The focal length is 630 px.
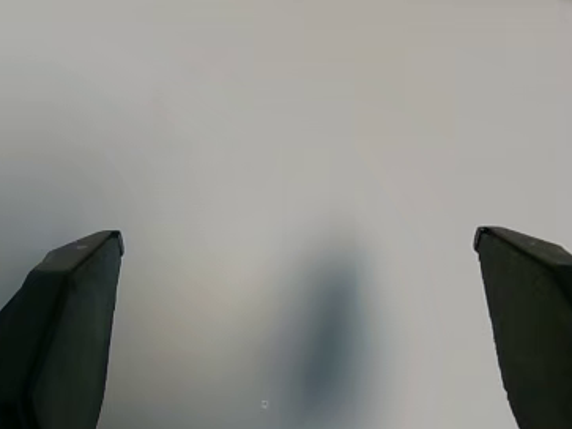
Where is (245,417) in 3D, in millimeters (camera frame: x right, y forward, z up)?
(-10, 149, -49)

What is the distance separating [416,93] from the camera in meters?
0.189

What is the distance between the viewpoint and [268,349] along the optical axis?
15.6cm

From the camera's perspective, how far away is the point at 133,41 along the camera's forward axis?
6.81 inches

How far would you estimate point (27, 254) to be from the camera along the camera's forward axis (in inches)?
5.89

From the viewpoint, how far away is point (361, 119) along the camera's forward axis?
182 millimetres

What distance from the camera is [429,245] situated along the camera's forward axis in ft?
0.572

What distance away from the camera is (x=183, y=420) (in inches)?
5.74

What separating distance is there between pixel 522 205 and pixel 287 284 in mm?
75

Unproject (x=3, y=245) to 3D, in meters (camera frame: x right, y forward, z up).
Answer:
(-0.069, 0.149, -0.008)

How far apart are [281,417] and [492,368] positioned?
58 millimetres

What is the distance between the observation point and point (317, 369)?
15.7cm

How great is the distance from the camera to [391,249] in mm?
171

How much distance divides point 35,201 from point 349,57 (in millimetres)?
99

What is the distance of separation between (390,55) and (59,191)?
0.344 ft

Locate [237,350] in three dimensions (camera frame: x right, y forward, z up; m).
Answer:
(-0.012, 0.154, -0.034)

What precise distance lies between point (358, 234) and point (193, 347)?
54 millimetres
